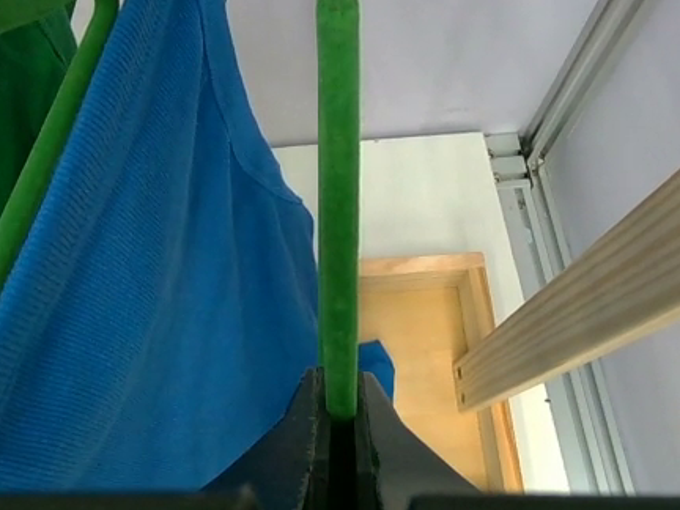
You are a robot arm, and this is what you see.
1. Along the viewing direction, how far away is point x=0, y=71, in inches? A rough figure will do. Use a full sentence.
The estimated depth of point x=0, y=71 from the camera is 8 in.
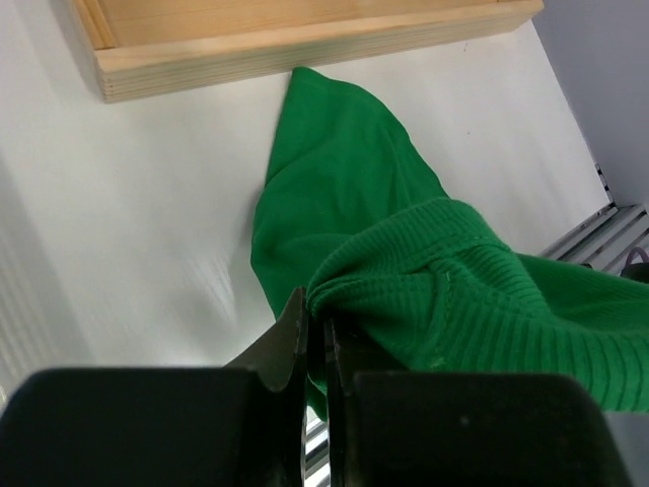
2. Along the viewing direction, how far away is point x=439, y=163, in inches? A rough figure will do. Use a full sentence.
The estimated depth of point x=439, y=163 from the camera is 19 in.
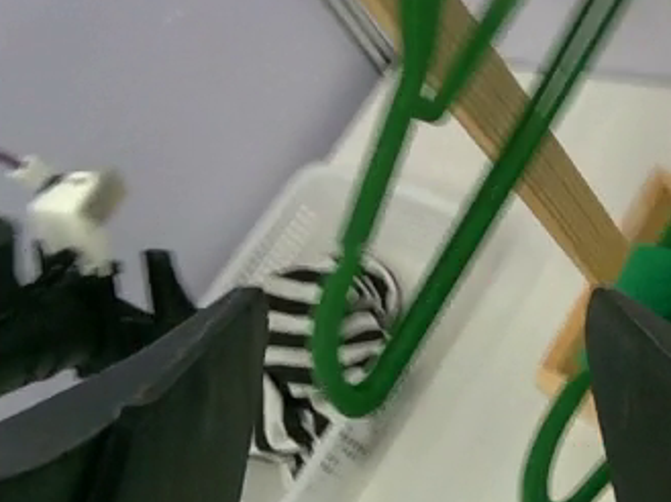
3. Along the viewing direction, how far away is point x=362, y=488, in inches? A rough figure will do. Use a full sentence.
The estimated depth of point x=362, y=488 from the camera is 31 in.
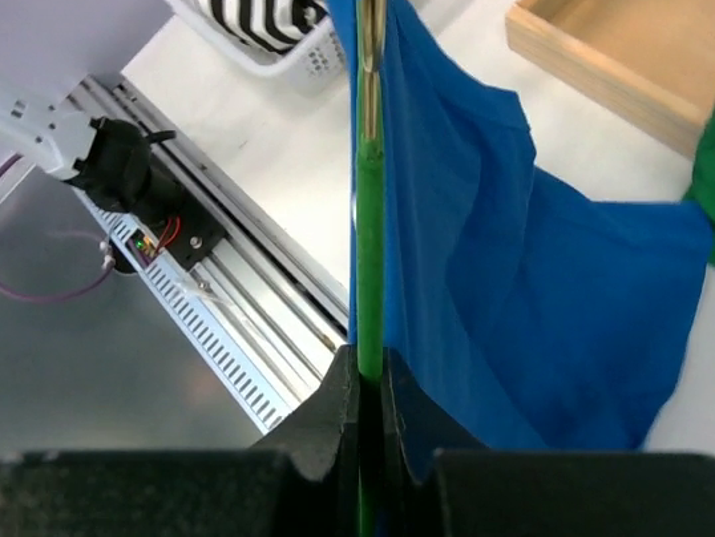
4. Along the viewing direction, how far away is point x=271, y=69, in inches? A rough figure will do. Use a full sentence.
The estimated depth of point x=271, y=69 from the camera is 22 in.
